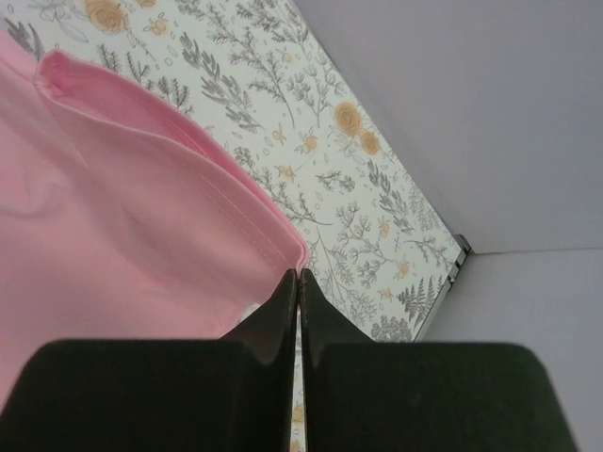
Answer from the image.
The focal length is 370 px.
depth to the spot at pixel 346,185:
0.42m.
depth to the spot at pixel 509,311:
0.45m.
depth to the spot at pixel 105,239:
0.19m.
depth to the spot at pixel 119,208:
0.19m.
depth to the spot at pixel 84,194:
0.19m.
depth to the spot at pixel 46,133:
0.18m.
